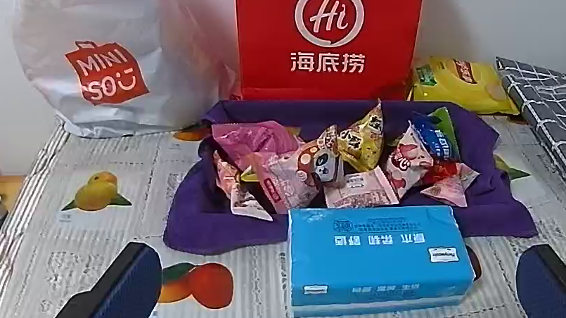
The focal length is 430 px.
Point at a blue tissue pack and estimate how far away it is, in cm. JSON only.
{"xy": [356, 259], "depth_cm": 33.9}
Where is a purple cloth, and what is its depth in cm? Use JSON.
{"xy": [200, 221], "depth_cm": 38.9}
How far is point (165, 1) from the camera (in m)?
0.463
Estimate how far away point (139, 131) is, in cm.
53.9
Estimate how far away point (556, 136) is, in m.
0.529
